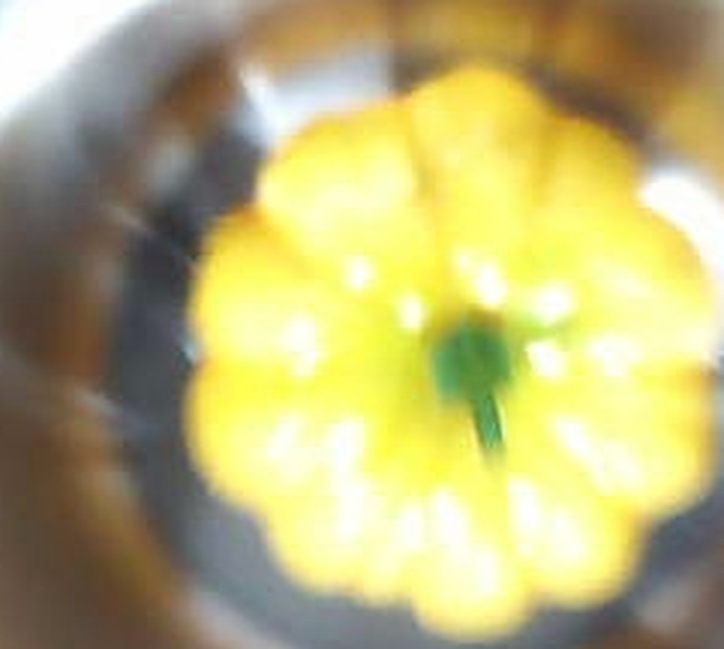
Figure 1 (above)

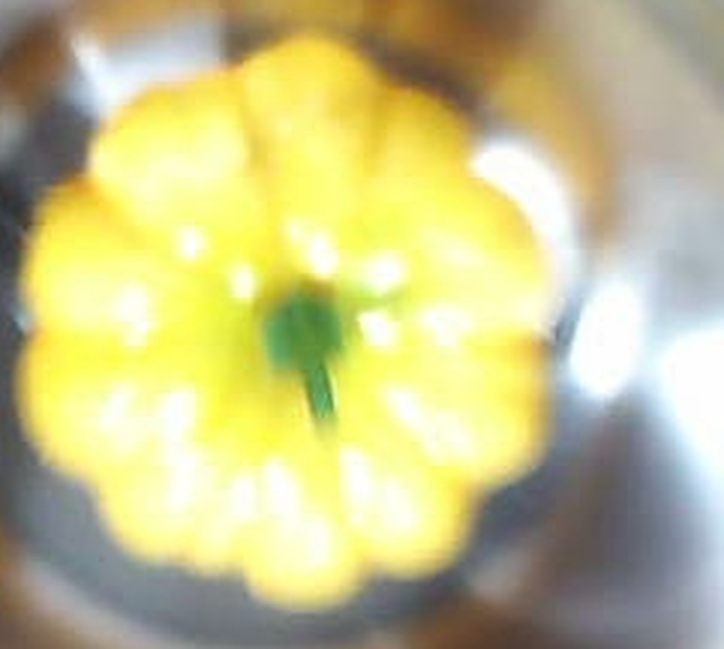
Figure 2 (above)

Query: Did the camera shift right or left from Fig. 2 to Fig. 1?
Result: Left.
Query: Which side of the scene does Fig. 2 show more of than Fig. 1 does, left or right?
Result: Right.
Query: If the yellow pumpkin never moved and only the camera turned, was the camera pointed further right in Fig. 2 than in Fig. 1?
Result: Yes.
